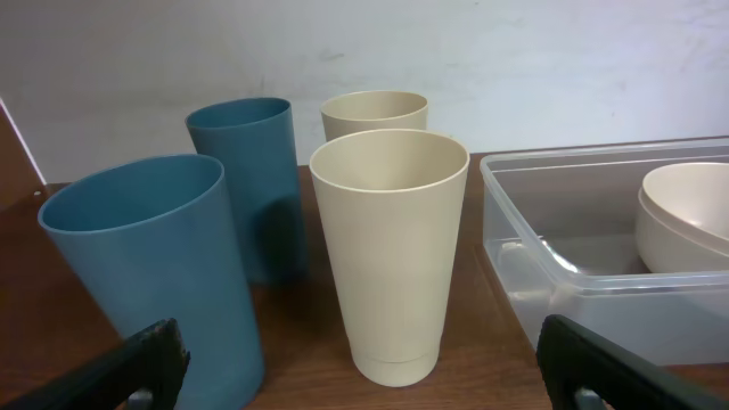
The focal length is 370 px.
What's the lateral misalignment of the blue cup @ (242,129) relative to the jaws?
It's 9.4 centimeters left.

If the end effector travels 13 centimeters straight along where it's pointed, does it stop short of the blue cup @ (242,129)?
Yes

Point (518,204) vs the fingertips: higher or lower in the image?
Point (518,204) is higher in the image.

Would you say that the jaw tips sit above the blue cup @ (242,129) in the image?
No.

